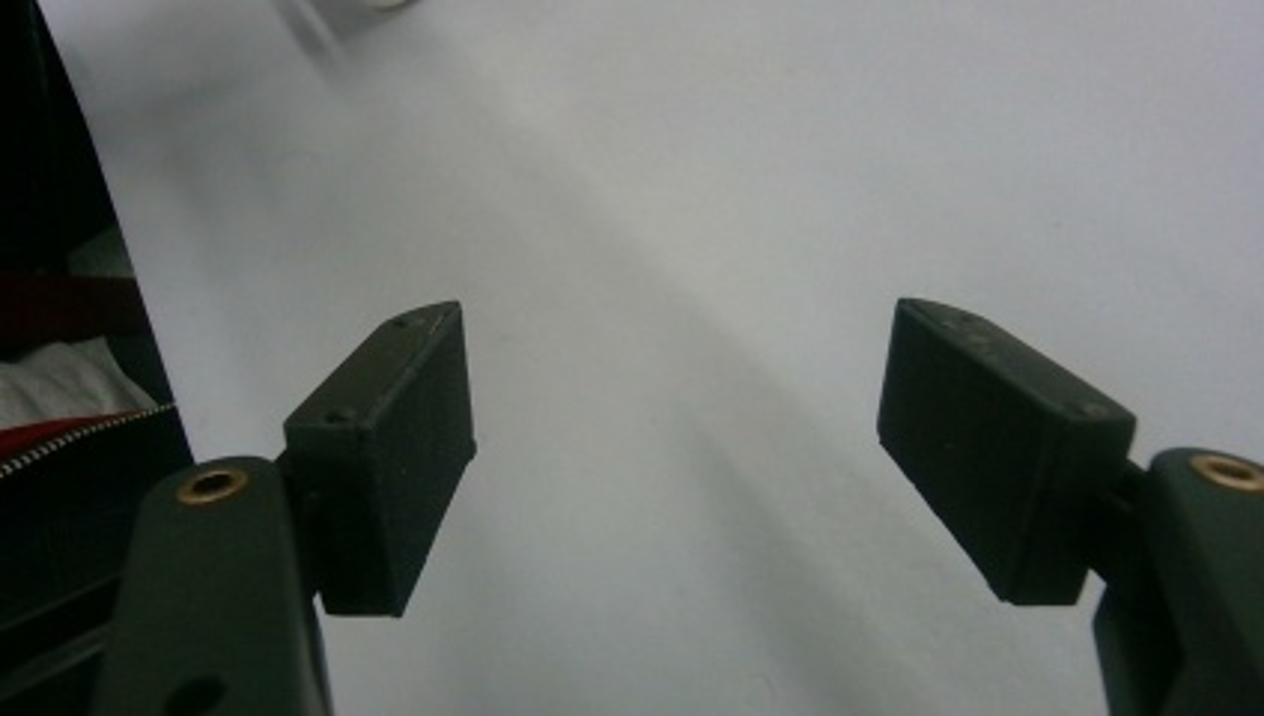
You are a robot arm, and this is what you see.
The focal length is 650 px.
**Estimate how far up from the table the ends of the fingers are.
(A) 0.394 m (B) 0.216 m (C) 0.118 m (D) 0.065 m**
(D) 0.065 m

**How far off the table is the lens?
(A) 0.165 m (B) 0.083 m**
(A) 0.165 m

